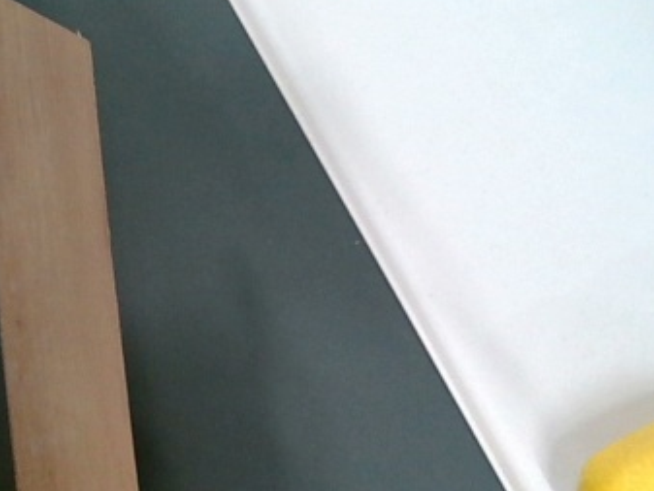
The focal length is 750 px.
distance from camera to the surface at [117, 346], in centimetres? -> Around 24.7 centimetres.
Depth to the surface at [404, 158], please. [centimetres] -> 37.5 centimetres.
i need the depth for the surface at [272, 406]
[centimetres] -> Around 39.5 centimetres.
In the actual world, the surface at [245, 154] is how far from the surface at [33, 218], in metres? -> ~0.191 metres
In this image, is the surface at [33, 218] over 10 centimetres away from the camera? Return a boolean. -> True
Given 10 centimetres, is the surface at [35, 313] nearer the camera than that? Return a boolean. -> False
